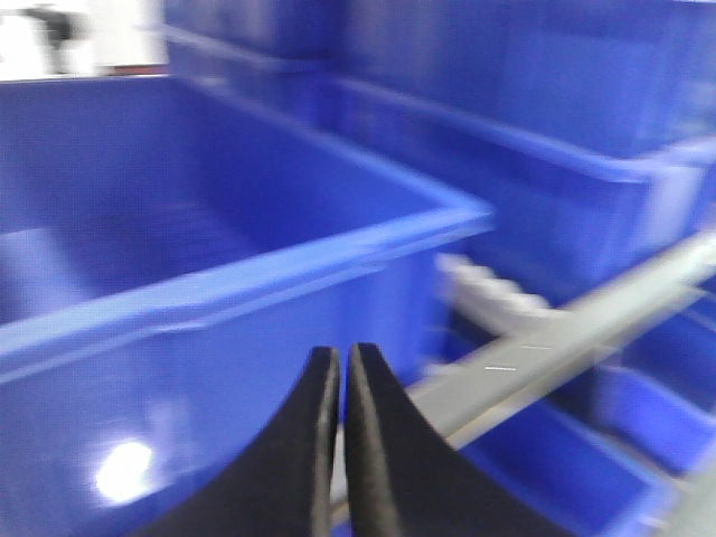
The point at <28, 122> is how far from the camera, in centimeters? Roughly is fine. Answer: approx. 60cm
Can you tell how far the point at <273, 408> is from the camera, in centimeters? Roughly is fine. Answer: approx. 36cm
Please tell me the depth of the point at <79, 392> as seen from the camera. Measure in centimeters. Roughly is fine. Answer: approx. 25cm
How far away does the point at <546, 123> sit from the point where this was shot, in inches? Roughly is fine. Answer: approx. 22in
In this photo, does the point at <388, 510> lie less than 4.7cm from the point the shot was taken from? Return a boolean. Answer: false
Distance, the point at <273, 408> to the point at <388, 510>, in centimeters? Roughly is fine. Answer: approx. 31cm
